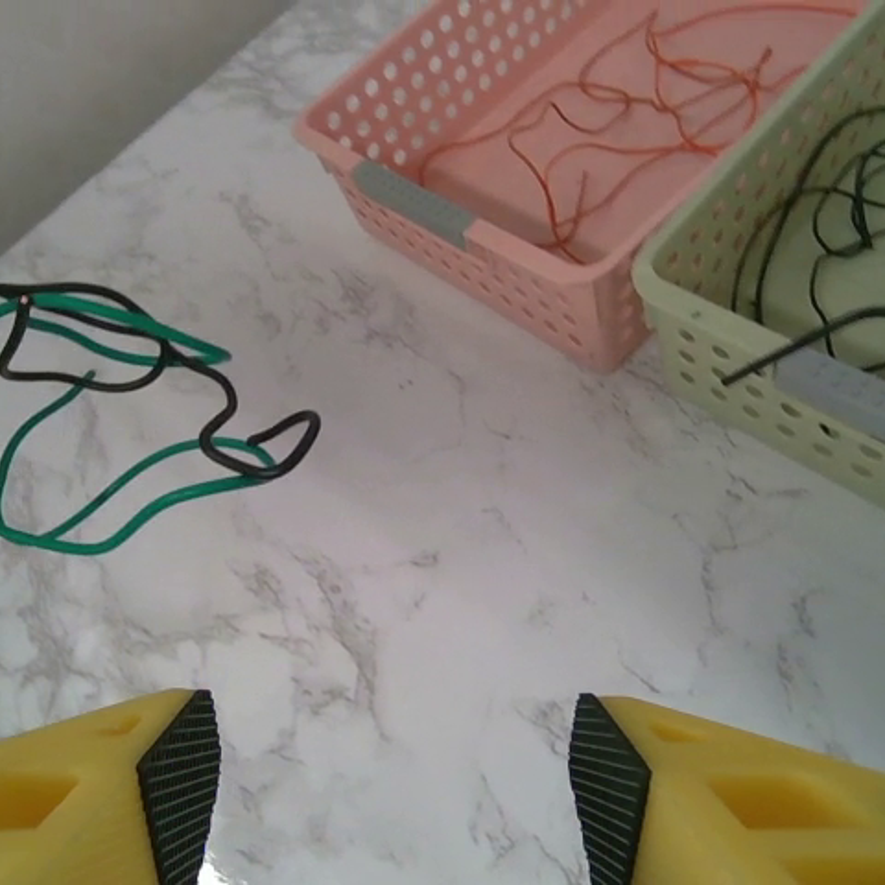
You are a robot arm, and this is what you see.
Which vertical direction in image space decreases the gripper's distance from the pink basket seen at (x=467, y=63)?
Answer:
up
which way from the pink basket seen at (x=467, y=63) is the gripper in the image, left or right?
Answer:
left
